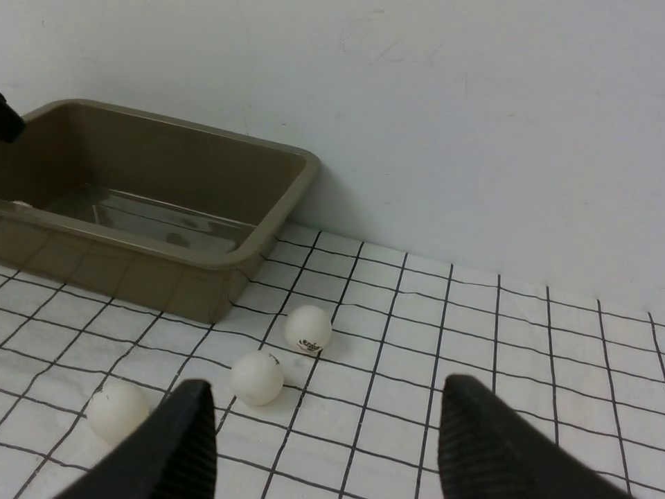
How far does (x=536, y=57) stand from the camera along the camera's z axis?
548 mm

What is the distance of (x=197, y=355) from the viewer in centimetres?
51.4

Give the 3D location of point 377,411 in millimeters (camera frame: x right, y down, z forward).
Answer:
(35, 125, 486)

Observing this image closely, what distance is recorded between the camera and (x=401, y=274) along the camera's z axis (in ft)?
2.126

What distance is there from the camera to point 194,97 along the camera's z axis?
0.665m

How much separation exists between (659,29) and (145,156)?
1.648ft

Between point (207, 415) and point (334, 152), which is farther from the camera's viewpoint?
point (334, 152)

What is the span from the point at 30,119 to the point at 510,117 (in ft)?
1.580

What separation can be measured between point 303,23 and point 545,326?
1.193 feet

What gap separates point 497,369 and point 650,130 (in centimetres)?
24.3

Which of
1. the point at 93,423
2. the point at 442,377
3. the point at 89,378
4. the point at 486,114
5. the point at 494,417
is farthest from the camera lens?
the point at 486,114

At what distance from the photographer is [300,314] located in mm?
521

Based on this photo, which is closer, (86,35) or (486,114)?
(486,114)

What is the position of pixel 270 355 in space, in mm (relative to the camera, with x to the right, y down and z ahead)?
(-47, 81, 475)

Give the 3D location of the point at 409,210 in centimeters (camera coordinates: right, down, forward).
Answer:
(8.1, -4.1, 66.0)

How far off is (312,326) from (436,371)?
0.367 ft

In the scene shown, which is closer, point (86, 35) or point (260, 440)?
point (260, 440)

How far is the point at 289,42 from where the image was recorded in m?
0.604

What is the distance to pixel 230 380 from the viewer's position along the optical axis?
473 millimetres

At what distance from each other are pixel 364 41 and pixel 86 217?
0.345 meters

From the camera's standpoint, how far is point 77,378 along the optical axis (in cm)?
48.1

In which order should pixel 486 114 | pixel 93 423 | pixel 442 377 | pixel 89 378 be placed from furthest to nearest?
1. pixel 486 114
2. pixel 442 377
3. pixel 89 378
4. pixel 93 423

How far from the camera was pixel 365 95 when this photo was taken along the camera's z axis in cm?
60.9
